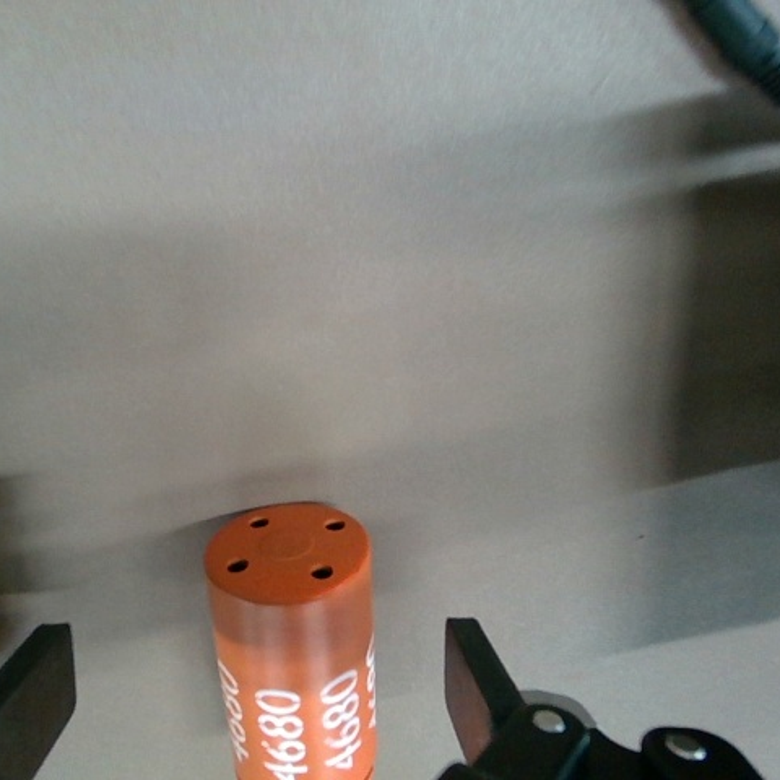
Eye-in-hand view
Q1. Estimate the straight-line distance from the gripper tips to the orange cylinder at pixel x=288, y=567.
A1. Around 1.9 centimeters

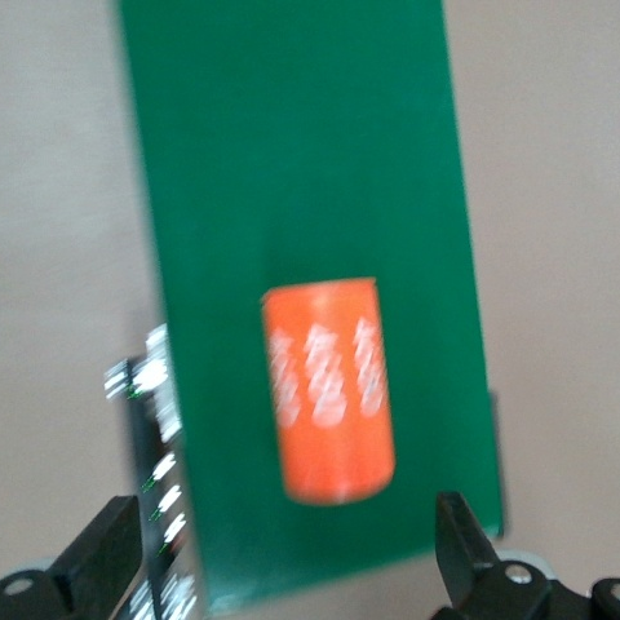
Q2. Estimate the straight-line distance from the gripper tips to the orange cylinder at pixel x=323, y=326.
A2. Around 6.2 centimeters

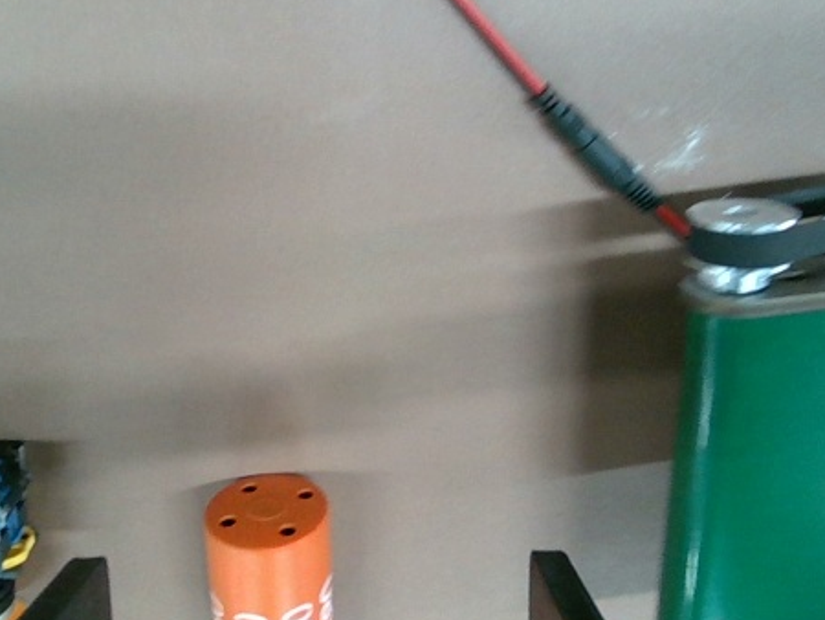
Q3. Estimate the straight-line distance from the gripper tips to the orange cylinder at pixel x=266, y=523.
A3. Around 9.2 centimeters

